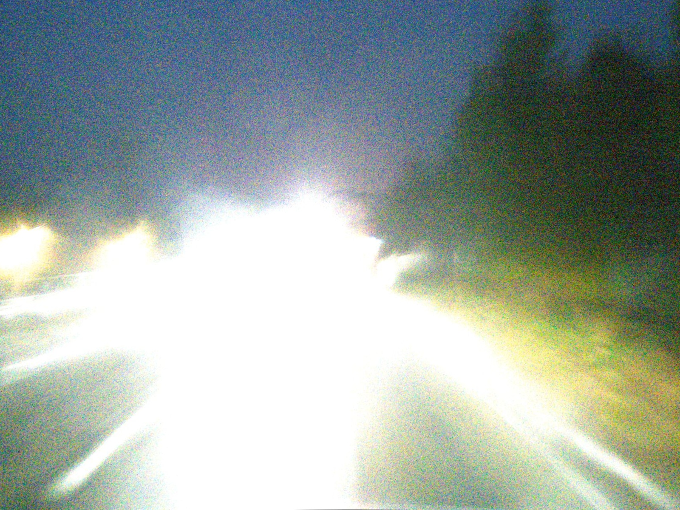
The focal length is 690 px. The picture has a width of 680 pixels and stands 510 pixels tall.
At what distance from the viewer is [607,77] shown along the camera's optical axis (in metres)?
14.4

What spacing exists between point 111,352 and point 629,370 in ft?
24.2

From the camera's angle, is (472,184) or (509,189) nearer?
(509,189)

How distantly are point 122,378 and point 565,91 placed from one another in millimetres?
12900

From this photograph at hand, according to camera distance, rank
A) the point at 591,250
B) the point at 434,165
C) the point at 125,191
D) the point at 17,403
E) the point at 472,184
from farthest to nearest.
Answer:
1. the point at 434,165
2. the point at 125,191
3. the point at 472,184
4. the point at 591,250
5. the point at 17,403

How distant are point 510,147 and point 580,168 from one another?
15.7 ft

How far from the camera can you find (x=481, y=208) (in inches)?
903

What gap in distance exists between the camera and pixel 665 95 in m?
10.7

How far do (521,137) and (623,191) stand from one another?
688 cm

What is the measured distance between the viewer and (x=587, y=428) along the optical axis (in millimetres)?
5507

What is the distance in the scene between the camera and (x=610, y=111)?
13646mm

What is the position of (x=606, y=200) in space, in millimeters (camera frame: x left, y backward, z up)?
(-5213, -13359, 1022)

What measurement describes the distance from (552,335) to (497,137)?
34.5 feet

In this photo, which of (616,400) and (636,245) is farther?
(636,245)

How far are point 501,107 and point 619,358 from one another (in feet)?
40.8

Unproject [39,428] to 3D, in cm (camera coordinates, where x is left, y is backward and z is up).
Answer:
(258, -593, -142)

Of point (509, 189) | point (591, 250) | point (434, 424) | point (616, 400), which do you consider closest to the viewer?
point (616, 400)

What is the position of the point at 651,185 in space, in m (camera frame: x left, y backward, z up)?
(-5.87, -12.86, 1.24)

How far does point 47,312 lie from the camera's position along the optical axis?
15658 millimetres

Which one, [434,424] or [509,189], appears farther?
[509,189]

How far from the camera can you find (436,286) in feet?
70.3

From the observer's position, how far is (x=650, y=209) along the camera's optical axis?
509 inches

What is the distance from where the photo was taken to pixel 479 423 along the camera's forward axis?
617cm
